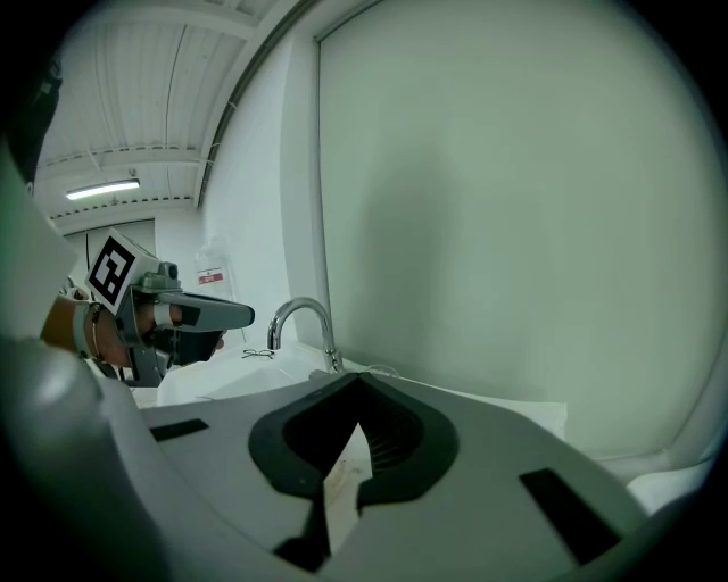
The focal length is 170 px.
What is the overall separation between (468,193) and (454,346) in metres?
0.39

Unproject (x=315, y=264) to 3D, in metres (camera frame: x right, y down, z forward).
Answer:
(-0.185, -0.091, 0.659)

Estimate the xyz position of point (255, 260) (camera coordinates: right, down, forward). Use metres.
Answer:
(-0.520, -0.129, 0.753)

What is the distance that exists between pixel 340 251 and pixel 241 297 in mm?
917

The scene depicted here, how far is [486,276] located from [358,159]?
52.3 cm

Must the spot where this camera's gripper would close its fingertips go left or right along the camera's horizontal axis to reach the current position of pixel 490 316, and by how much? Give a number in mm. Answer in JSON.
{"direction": "right", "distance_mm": 315}

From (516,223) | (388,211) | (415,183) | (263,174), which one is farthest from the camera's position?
(263,174)

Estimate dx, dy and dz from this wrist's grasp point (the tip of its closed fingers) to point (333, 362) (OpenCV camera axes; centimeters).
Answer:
(-6.2, 12.5, 28.2)

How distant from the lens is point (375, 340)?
0.58m

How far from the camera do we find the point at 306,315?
636mm

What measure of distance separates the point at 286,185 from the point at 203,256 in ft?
3.73

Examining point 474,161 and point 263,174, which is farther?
point 263,174

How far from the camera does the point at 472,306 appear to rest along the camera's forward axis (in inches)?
14.96

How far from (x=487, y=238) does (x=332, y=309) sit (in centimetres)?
57.4

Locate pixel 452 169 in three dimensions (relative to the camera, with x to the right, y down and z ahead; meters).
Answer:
(0.220, -0.290, 0.348)

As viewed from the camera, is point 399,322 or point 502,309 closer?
point 502,309

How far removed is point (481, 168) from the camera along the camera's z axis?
308 mm

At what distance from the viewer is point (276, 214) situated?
0.56 m

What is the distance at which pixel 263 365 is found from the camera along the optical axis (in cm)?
54.6

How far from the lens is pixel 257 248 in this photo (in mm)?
712

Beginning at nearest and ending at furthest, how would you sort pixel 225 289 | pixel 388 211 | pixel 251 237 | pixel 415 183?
pixel 415 183, pixel 388 211, pixel 251 237, pixel 225 289

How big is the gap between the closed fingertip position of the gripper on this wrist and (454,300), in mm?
383

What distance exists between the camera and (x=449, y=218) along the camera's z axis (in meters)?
0.38

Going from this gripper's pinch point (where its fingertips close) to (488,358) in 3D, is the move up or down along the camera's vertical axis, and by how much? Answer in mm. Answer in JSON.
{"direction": "down", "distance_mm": 131}

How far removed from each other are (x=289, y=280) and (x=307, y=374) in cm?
32.0

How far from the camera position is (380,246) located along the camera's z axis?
0.51 m

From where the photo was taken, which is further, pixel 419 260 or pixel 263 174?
pixel 263 174
